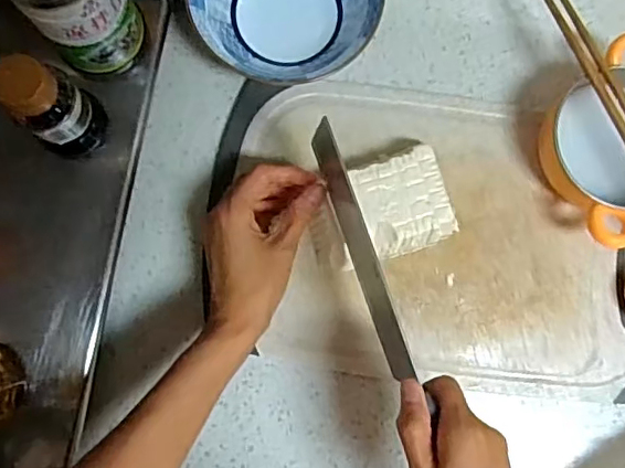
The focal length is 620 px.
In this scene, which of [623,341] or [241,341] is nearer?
[241,341]

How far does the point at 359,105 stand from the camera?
0.52 metres

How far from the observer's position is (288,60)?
50.5 cm

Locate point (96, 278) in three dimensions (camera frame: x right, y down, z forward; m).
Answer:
(-0.163, 0.033, 0.469)

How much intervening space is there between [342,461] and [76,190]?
0.29 m

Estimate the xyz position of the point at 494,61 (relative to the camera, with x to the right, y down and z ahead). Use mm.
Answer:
(157, -150, 529)

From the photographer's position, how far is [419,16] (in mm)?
532

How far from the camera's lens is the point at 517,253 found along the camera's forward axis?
19.87 inches

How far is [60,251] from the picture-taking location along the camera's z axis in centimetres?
47.2

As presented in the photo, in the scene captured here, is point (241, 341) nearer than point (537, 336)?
Yes

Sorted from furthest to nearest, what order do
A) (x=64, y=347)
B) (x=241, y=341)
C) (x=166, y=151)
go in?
(x=166, y=151) → (x=64, y=347) → (x=241, y=341)

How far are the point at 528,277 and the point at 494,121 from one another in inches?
5.21

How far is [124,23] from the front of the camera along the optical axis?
1.416 ft

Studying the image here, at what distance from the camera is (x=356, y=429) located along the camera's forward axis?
0.49 metres

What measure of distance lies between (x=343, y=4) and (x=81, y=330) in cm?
33.3

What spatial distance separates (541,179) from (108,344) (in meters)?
0.37

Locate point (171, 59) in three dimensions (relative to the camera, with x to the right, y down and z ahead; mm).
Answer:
(-117, -146, 511)

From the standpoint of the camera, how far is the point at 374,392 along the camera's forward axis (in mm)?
494

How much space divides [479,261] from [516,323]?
5.8 centimetres

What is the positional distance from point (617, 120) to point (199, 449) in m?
0.41

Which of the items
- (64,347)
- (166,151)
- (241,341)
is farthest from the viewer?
(166,151)

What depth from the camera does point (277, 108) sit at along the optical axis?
50.7cm

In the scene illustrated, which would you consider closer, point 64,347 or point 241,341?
point 241,341
